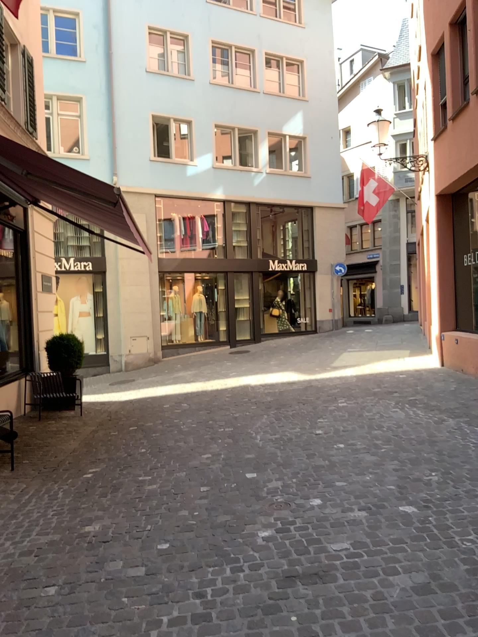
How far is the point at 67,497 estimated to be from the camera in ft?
13.7

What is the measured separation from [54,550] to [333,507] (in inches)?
68.9

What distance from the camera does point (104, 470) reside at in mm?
4852

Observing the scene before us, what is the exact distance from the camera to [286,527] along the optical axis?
320cm

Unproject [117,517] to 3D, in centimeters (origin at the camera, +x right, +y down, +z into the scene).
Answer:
(-85, 138, 366)

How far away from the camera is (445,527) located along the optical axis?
3.04 meters

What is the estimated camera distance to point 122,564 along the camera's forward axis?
2922mm

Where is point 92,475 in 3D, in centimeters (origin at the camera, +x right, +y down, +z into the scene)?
(-131, 141, 473)

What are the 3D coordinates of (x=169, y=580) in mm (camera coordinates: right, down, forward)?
(-359, 1337, 2705)

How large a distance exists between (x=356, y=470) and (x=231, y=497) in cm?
103

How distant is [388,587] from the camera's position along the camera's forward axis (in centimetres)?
245

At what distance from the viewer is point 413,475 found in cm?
394

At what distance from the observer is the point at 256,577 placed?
2.64 metres

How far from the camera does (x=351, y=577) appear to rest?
8.41ft
